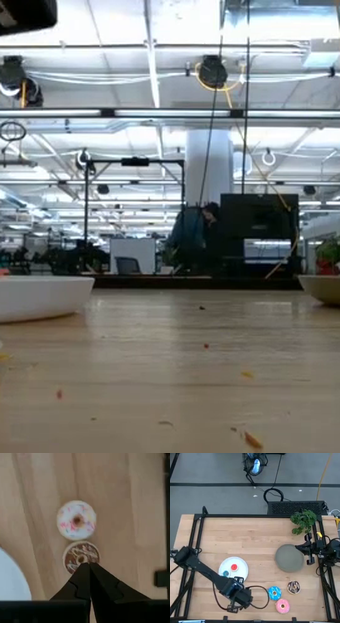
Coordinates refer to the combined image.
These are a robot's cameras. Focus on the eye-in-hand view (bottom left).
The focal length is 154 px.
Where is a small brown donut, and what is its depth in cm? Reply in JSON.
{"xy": [81, 555], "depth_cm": 19.5}
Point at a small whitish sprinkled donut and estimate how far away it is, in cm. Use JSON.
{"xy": [76, 520], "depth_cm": 18.9}
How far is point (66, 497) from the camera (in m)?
0.194
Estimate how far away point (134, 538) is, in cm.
21.2
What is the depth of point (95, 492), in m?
0.195
